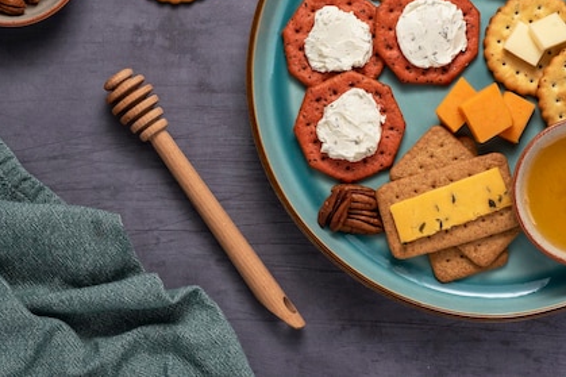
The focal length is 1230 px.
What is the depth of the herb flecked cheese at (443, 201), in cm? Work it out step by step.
Opposite edges: (395, 226), (505, 186)
Real span ≈ 5.9 cm
Span in pixels = √((505 - 395)² + (226 - 186)²) = 117 px
Depth = focal length × real span / span in pixels = 1230 × 5.9 / 117 = 62.0 cm
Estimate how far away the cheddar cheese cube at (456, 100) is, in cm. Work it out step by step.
Opposite edges: (472, 86), (443, 125)
Real span ≈ 2.5 cm
Span in pixels = √((472 - 443)² + (125 - 86)²) = 49 px
Depth = focal length × real span / span in pixels = 1230 × 2.5 / 49 = 62.8 cm
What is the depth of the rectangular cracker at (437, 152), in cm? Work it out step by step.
Opposite edges: (389, 171), (473, 145)
Real span ≈ 4.5 cm
Span in pixels = √((473 - 389)² + (171 - 145)²) = 88 px
Depth = focal length × real span / span in pixels = 1230 × 4.5 / 88 = 62.9 cm
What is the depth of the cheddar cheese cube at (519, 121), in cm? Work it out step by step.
Opposite edges: (521, 96), (501, 137)
Real span ≈ 2.3 cm
Span in pixels = √((521 - 501)² + (137 - 96)²) = 46 px
Depth = focal length × real span / span in pixels = 1230 × 2.3 / 46 = 61.5 cm
